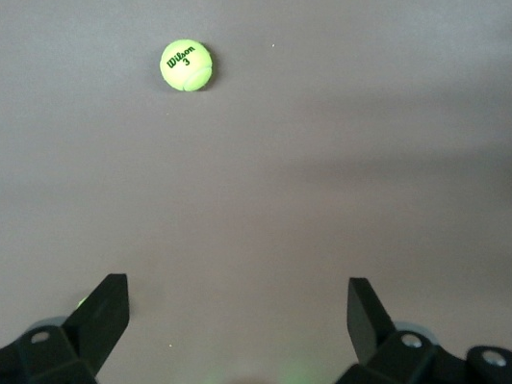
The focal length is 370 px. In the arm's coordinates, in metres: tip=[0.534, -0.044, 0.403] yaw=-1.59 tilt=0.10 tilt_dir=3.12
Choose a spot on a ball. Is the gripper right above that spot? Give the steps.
Ball: pixel (187, 65)
Going straight down, the gripper lands at: (254, 146)
Error right in the picture ~ -0.083 m
Error up in the picture ~ 0.118 m
Picture right, in the arm's axes = (cos(yaw), sin(yaw)) = (cos(-1.59), sin(-1.59)) = (-0.019, -1.000)
Picture up, in the arm's axes = (-sin(yaw), cos(yaw)) = (1.000, -0.019)
Move = error right * picture right + error up * picture up = -0.083 * (-0.019, -1.000) + 0.118 * (1.000, -0.019) = (0.120, 0.081) m
New position = tip + move = (0.534, -0.044) + (0.120, 0.081) = (0.654, 0.037) m
Length of the move = sqrt(0.120**2 + 0.081**2) = 0.145 m
Lined up (within 0.02 m)? 0.145 >= 0.02, so no
